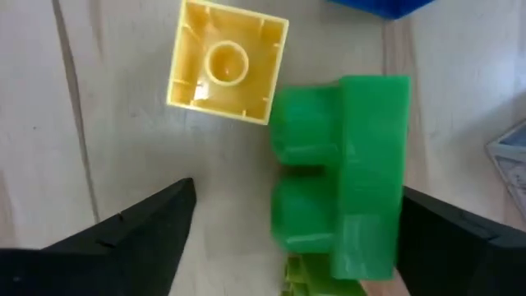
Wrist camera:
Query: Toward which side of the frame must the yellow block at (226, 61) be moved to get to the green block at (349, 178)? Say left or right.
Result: right
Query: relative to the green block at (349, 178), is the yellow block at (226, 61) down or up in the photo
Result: up
